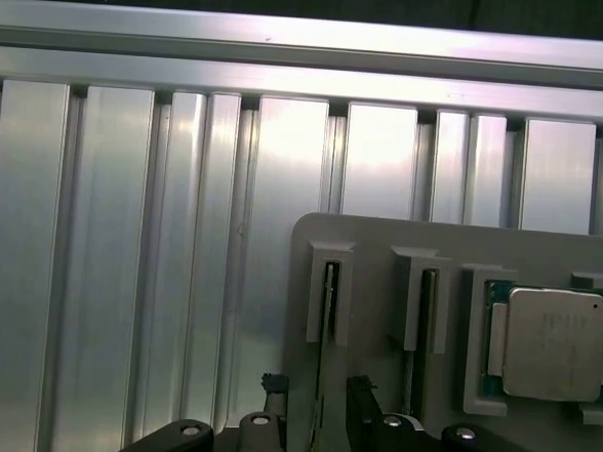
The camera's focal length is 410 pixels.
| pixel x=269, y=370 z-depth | 0.174 m. |
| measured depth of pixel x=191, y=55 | 0.186 m. |
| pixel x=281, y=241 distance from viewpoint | 0.178 m. |
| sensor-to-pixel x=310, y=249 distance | 0.172 m. |
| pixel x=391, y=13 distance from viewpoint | 1.048 m. |
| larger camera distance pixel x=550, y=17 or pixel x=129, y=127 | Pixel x=550, y=17. |
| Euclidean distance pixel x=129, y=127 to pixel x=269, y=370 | 0.125 m. |
